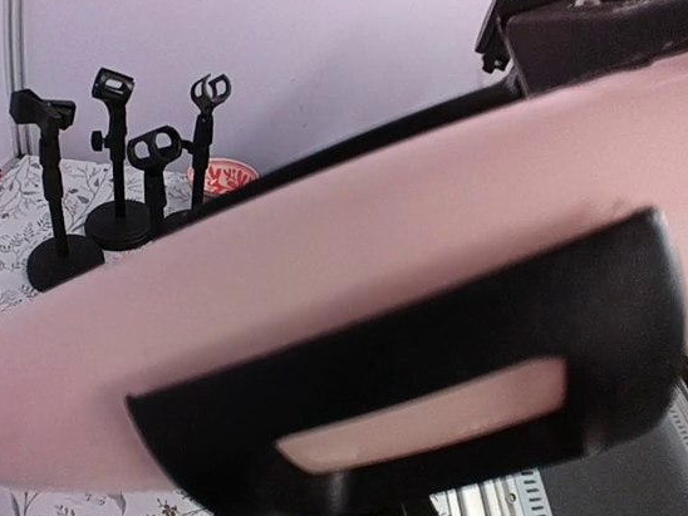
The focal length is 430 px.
1. Quick one: depth of point (422, 14), in millimeters?
631
2. Quick one: depth of point (472, 11), in millimeters?
628
3. Quick one: depth of point (122, 34), in millimeters?
603
4. Quick one: depth of point (236, 82), in millimeters?
686
5. Quick one: depth of point (593, 500), in millimeters?
401
6. Quick one: depth of point (681, 430), in millimeters?
520
7. Camera-to-point (44, 237) range, in millimeters?
510
8. I want to know how far point (422, 14) is from point (593, 500). Answer in millimeters.
752
